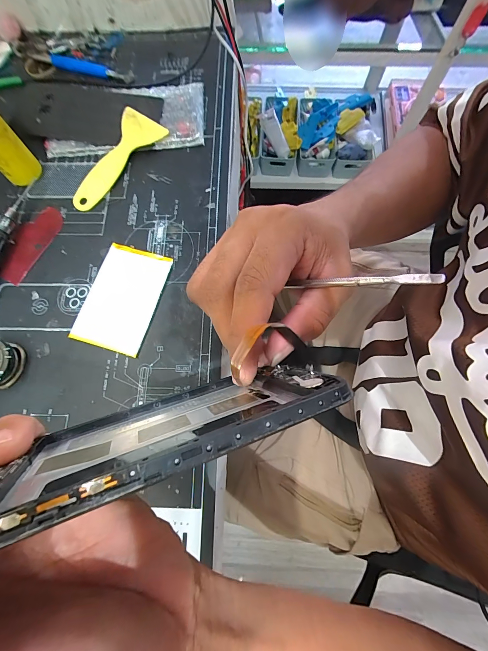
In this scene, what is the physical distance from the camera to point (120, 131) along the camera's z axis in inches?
12.41

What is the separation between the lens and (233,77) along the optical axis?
0.37m

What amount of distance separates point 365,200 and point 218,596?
0.28m

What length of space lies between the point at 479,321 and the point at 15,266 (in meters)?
0.40

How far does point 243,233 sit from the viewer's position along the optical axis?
0.539 feet

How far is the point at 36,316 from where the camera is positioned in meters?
0.27

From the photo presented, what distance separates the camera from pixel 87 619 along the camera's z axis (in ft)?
0.30

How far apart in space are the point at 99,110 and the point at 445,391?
423 mm

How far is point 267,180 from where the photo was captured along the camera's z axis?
0.89m

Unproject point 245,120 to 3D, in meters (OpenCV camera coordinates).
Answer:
(0.003, -0.305, 0.437)

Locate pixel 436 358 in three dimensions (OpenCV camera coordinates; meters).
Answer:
(0.140, 0.024, 0.215)

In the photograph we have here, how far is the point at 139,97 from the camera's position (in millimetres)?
332

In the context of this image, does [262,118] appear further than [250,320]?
Yes

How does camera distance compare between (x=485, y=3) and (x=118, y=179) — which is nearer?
(x=118, y=179)

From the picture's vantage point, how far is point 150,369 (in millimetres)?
257

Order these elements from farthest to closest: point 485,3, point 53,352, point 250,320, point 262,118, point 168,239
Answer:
point 262,118 > point 485,3 > point 168,239 > point 53,352 > point 250,320

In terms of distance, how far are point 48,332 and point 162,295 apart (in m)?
0.11

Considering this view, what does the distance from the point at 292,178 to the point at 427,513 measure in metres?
0.89

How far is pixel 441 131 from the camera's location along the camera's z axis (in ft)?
0.97

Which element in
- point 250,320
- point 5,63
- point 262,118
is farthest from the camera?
point 262,118

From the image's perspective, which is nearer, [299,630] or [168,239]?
[299,630]

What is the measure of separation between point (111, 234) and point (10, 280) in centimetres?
10.3

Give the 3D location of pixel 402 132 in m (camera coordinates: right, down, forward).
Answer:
(0.410, -0.501, 0.760)
